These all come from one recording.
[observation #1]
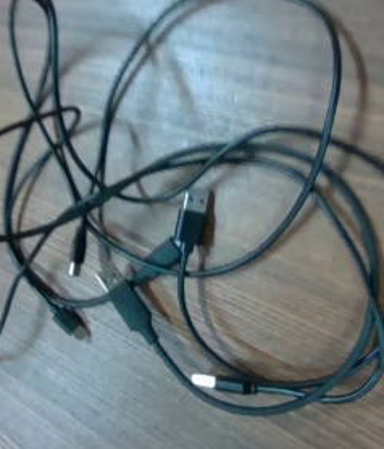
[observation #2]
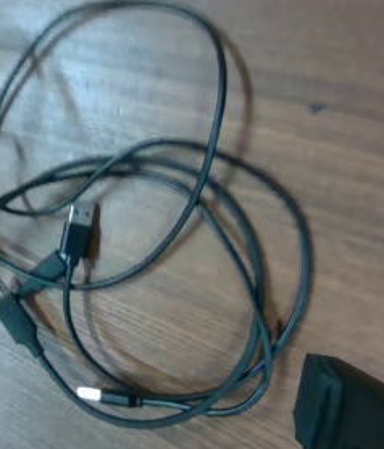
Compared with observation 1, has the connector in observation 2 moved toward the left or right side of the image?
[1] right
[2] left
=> [2] left
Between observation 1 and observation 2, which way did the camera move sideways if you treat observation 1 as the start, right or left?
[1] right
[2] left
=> [1] right
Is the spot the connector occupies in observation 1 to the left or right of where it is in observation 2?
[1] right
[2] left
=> [1] right
